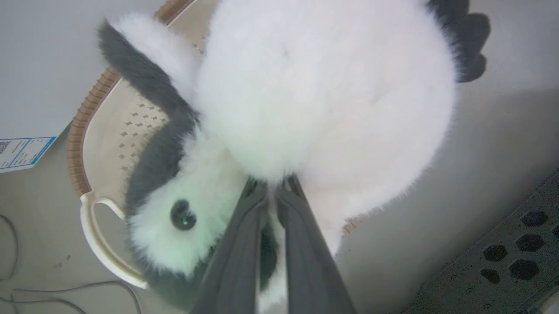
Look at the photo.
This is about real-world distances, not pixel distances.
Operator: Distance of point 98,276 relative to point 75,238?
Robot: Roughly 8.5 centimeters.
Operator: Could you estimate how far point 344,251 is from the camera?
Robot: 34.2 centimeters from the camera.
Operator: Say how far point 496,174 is from point 357,285.
Robot: 27.3 centimeters
Operator: Could you check which is nearer to the camera, point 75,238 or point 496,174?
Robot: It's point 496,174.
Operator: What is the distance between point 114,264 and point 493,203, measured point to point?
Robot: Somewhere around 47.6 centimeters.
Operator: Order point 98,276 and point 114,264 by distance to the camera: which is closest?
Robot: That would be point 114,264.
Operator: Point 357,285 — depth?
Robot: It's roughly 33.6 centimeters from the lens.
